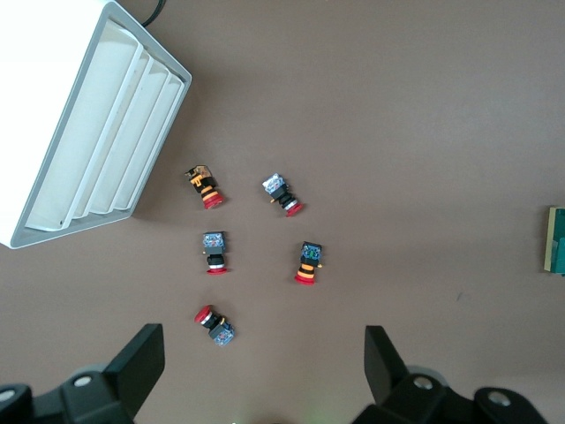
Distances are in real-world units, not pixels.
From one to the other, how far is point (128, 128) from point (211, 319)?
1.214 ft

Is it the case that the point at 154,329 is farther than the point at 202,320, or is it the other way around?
the point at 202,320

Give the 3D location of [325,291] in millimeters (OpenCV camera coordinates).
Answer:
(77, 147, 661)

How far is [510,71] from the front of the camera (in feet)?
1.99

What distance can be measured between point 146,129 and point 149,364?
492 millimetres

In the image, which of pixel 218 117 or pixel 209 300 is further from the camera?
pixel 209 300

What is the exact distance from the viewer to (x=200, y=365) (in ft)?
2.25

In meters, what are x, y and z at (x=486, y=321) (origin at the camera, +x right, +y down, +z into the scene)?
(0.395, 0.208, 0.665)

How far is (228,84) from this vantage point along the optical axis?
0.61 m

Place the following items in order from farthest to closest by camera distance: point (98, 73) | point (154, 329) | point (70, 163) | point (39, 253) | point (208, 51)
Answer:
point (39, 253)
point (208, 51)
point (70, 163)
point (98, 73)
point (154, 329)

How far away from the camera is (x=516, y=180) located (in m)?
0.63

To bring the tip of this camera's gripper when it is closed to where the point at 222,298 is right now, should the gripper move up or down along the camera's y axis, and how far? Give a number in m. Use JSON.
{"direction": "down", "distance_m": 0.098}

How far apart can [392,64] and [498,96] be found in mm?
201

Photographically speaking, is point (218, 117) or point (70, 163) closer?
point (70, 163)

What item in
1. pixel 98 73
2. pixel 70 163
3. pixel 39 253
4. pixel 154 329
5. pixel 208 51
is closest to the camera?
pixel 154 329

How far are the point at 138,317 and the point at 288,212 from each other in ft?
1.20

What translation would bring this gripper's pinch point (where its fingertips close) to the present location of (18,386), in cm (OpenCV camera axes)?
(-7.0, -1.1, -6.1)

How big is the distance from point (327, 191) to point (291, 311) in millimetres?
243

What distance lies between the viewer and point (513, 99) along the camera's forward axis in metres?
0.61

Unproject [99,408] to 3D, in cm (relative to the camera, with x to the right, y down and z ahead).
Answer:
(-5.0, 5.2, 9.2)

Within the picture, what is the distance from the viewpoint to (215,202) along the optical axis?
0.62 m

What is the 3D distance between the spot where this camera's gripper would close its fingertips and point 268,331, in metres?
0.54

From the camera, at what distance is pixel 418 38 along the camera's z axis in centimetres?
60.1

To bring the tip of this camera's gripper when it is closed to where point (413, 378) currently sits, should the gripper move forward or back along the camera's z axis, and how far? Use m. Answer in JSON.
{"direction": "back", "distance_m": 0.056}

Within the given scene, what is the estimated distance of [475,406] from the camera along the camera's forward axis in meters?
0.10

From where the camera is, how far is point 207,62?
0.61 meters

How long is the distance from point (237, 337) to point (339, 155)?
40.6 centimetres
